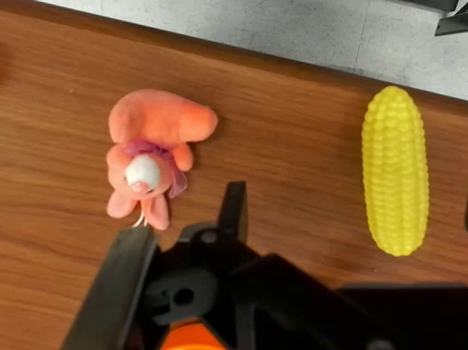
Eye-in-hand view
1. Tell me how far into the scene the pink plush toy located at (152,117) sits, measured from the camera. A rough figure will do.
21 centimeters from the camera.
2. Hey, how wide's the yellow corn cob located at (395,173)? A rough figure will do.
I'd say 3 centimeters.
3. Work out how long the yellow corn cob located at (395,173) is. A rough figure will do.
I'd put the yellow corn cob located at (395,173) at 9 centimeters.
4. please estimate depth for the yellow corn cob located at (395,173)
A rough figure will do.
20 centimeters from the camera.
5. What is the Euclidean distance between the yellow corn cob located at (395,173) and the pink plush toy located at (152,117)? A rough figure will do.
approx 13 centimeters
